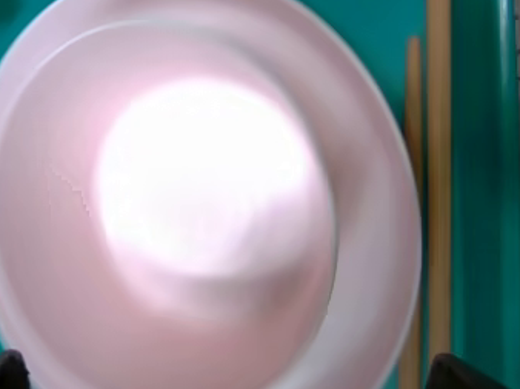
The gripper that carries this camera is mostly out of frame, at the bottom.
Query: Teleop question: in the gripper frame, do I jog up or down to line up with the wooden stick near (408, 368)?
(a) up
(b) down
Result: b
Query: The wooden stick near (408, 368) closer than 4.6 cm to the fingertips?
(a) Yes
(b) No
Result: b
